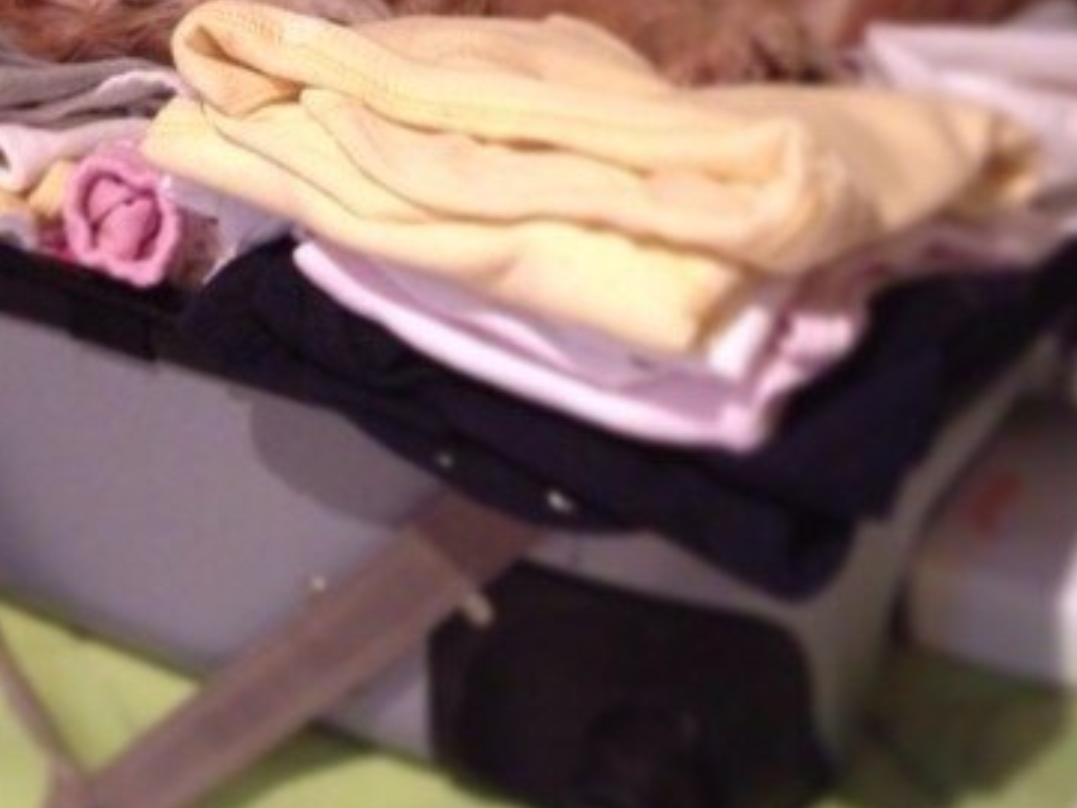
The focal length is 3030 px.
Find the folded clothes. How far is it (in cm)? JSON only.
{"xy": [563, 163], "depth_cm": 102.9}
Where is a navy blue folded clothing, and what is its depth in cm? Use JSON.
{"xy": [617, 471], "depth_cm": 102.0}
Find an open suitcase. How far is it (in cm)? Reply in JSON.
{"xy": [270, 528], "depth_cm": 114.6}
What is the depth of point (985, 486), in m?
1.043
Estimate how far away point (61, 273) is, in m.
1.186
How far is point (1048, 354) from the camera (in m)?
1.023
